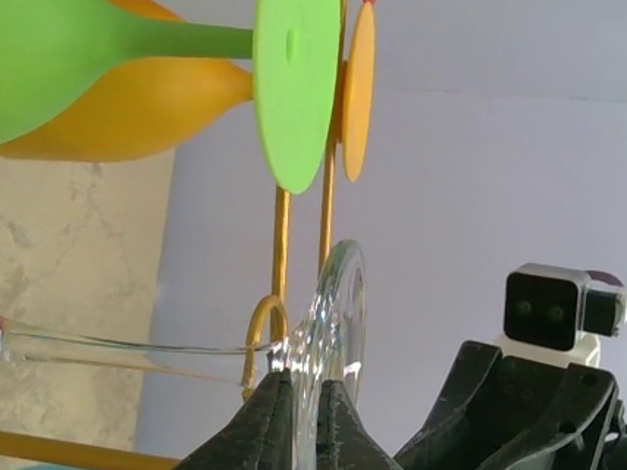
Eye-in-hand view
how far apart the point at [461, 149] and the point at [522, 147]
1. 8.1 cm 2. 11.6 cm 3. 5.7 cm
1
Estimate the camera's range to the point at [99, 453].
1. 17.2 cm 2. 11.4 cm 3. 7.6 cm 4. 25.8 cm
4
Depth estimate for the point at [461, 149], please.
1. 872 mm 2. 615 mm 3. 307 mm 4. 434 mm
1
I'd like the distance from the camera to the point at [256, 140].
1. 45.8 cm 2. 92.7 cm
2
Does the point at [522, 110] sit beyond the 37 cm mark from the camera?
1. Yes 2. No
1
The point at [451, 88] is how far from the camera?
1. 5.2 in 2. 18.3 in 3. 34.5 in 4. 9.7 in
3
